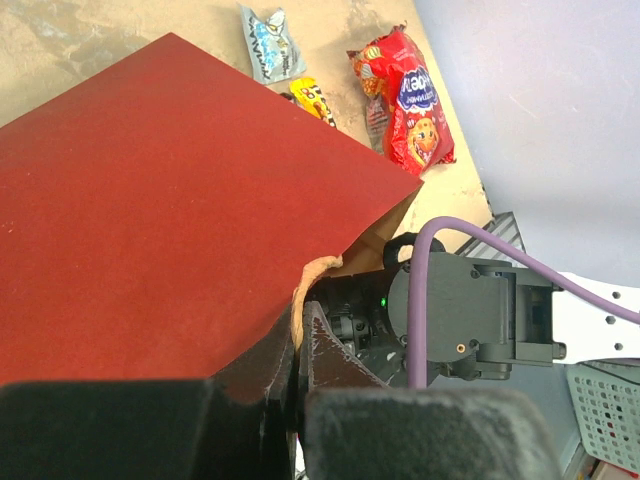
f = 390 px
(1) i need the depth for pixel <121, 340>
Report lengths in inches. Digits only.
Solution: 6.7
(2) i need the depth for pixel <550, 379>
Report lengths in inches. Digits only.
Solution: 32.1
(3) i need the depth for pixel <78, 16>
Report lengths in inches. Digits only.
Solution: 15.0
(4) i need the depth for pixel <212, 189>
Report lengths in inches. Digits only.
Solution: 8.9
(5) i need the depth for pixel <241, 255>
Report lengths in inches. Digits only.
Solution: 7.8
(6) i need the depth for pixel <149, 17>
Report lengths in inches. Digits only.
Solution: 16.6
